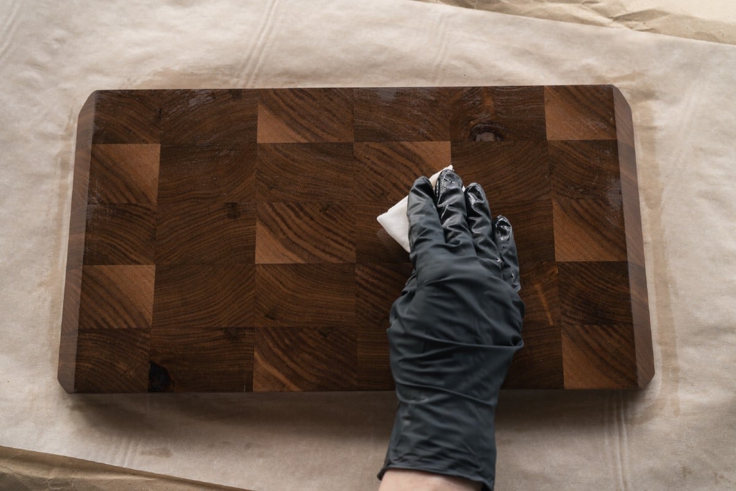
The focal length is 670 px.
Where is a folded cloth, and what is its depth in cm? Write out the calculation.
Position in the image: (399, 218)
Edge pixels: (389, 235), (447, 166)
Apparent size = √((447 - 389)² + (235 - 166)²) = 90 px
Actual size ≈ 6.7 cm
Depth = focal length · actual size / apparent size = 670 · 6.7 / 90 = 49.9 cm
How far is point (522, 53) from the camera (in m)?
0.576
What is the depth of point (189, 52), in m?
0.578
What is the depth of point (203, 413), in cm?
52.9
